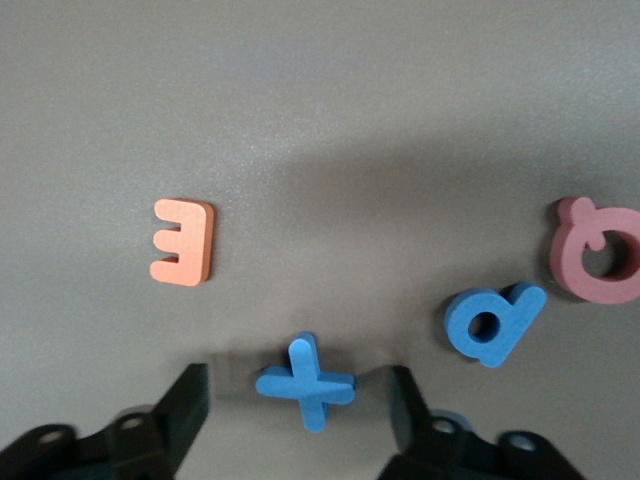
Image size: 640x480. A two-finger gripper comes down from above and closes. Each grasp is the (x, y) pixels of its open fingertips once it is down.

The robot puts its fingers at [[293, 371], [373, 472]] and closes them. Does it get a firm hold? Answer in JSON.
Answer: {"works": false, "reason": "finger_hits_object"}

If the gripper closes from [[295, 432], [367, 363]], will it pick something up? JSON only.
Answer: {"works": true}

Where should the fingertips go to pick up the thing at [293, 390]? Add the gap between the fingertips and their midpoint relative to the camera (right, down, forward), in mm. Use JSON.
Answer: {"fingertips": [[269, 324], [348, 429]], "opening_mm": 53, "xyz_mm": [-5, 52, 151]}

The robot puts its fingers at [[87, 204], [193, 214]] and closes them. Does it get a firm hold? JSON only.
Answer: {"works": false, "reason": "finger_hits_object"}

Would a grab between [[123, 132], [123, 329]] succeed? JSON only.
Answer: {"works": false, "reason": "misses"}

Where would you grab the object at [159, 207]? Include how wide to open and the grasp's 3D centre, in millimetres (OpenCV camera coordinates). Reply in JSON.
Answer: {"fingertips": [[133, 232], [240, 249]], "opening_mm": 43, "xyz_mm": [-52, -1, 148]}

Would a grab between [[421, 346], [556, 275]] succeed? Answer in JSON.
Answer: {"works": false, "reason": "blocked"}

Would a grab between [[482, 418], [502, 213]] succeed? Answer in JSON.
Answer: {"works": true}

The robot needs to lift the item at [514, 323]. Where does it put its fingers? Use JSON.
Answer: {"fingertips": [[431, 276], [542, 344]]}

